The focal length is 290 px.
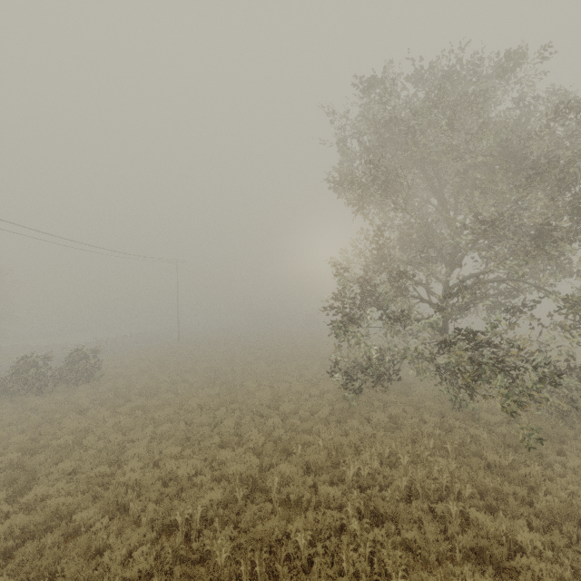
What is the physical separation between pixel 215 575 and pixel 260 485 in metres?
3.27

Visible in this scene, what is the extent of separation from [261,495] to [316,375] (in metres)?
12.5

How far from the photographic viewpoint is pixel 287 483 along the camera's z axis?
28.1 feet

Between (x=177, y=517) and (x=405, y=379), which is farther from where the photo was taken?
(x=405, y=379)

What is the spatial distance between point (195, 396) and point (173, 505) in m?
10.3

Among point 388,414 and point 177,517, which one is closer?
point 177,517

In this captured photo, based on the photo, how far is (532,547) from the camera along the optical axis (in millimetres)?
5758

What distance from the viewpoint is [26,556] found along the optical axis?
20.1ft

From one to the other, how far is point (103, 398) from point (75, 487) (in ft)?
27.0

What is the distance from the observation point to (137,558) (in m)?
6.02

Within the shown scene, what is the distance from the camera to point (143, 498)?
26.0ft

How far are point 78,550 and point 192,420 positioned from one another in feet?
23.9

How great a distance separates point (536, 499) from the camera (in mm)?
7082

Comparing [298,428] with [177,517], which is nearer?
[177,517]

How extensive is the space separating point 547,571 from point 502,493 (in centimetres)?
236

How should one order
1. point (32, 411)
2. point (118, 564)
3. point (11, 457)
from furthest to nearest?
point (32, 411) → point (11, 457) → point (118, 564)

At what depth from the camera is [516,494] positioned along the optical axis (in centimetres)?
771

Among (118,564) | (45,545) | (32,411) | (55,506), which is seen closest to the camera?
(118,564)

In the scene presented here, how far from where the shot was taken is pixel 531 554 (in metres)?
5.78

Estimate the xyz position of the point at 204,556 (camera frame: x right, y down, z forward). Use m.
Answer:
(-1.84, 5.69, 6.22)

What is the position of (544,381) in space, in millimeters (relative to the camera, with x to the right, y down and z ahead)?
(6745, 2425, 7723)

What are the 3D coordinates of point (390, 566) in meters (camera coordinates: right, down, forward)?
(1.79, 4.94, 5.19)
